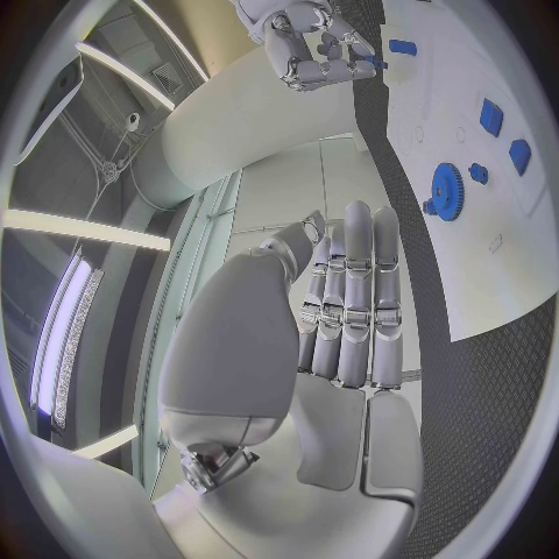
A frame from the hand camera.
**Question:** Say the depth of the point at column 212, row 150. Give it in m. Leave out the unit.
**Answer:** 1.150

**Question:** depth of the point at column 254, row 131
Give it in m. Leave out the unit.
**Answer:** 1.039

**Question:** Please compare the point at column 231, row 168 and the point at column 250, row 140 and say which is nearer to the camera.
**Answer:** point at column 250, row 140

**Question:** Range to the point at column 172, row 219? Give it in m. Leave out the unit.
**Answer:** 1.570

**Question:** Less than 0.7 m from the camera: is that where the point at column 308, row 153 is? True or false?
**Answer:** false

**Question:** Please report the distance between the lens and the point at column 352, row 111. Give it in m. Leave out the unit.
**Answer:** 0.847

